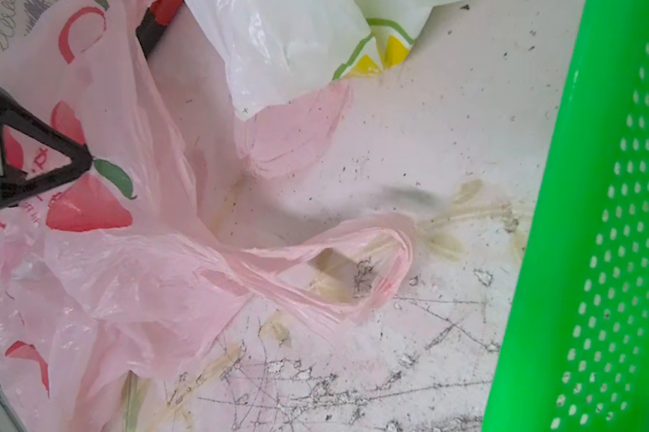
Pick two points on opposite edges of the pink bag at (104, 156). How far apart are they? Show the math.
Actual size ≈ 25.4 cm
Endpoints: (24, 38), (222, 330)
Size in pixels = √((222 − 24)² + (330 − 38)²) = 353 px
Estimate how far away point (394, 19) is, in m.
0.261
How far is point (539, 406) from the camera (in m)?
0.158
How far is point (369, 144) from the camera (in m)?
0.319
